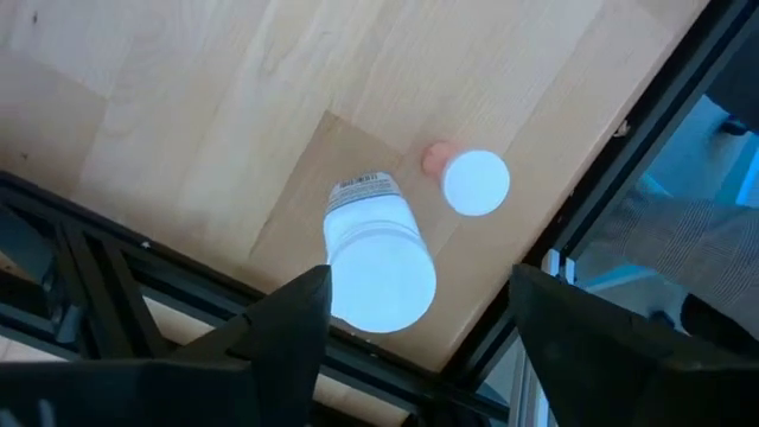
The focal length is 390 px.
the white cap at column 476, row 179 offset from fingertips - 0.025 metres to the right, 0.018 metres up, 0.047 metres forward
the white bottle at column 377, row 255 z-depth - 0.131 metres
the white bottle at column 377, row 255 left/right of gripper - left
